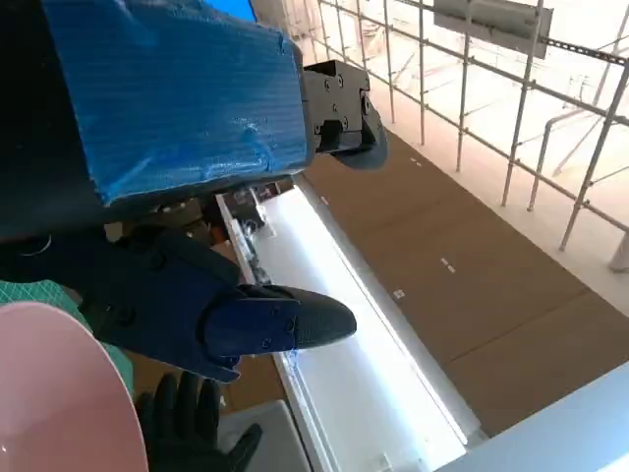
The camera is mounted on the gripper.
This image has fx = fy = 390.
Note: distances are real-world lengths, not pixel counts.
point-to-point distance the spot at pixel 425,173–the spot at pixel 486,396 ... 1.51 meters
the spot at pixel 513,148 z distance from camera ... 2.65 meters
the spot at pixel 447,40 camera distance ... 3.06 meters
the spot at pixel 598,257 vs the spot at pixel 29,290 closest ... the spot at pixel 29,290
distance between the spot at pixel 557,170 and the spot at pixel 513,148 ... 0.34 meters
